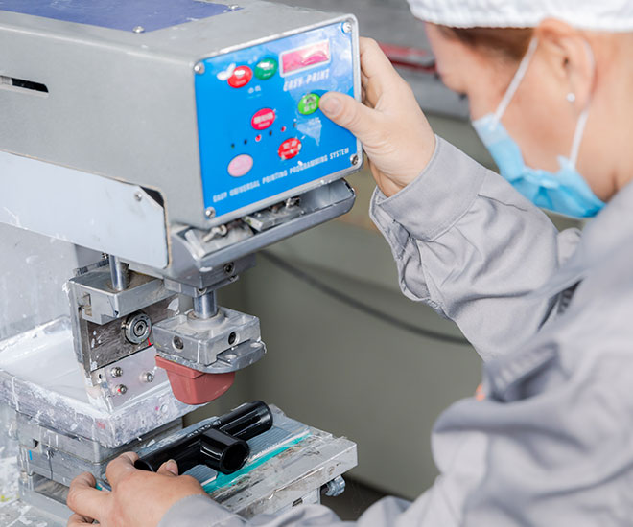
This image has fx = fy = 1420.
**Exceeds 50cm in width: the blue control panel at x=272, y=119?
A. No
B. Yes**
A.

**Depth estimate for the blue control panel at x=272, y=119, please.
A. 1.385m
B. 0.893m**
A.

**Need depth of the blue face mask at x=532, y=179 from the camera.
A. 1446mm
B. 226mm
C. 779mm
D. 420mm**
A.

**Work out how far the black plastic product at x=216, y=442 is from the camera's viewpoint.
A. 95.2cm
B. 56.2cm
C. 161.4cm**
C.

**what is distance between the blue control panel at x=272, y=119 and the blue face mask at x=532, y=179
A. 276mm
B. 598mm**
A.

